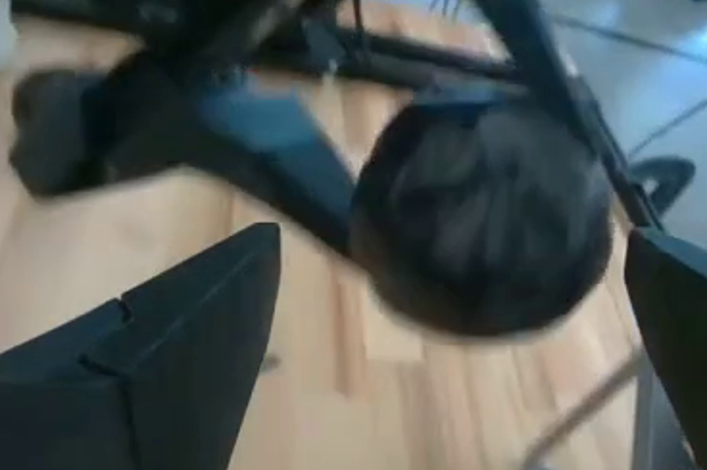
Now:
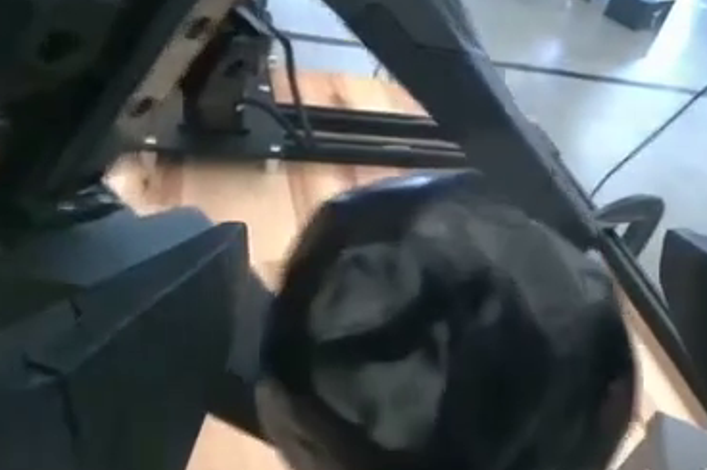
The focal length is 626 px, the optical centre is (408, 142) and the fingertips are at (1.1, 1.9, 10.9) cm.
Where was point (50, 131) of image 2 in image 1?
[208, 20]
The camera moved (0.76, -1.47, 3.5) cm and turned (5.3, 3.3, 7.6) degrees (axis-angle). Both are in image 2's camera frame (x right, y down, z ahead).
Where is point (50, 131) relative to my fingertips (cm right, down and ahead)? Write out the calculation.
Match in image 1: (208, 20)
Lens distortion: small
Corrected for the turn = (208, 20) rotated by (-5.3, -3.3, -7.6) degrees = (159, 107)
Shift in x = 159 - 50 = 109 px
Pixels from centre = 159 - 408 = -249 px
Depth = (focal length × move right - pixels from centre × move ahead) / shift = (626 × 0.76 - (-249) × 3.5) / 109 = (475.76 - (-871.5)) / 109 = 1347.26 / 109 = 12.4 cm
Right of the camera = (x - centre x) × depth / focal length = (50 - 408) × 12.4 / 626 = -7.1 cm
Down from the camera = (y - centre y) × depth / focal length = (131 - 142) × 12.4 / 626 = -0.2 cm
Offset = (right, down, depth) - fingertips = (-7.1, -0.2, 12.4) - (1.1, 1.9, 10.9) = (-8.2, -2.1, 1.5) cm
Would the fingertips close on that exact spot? no
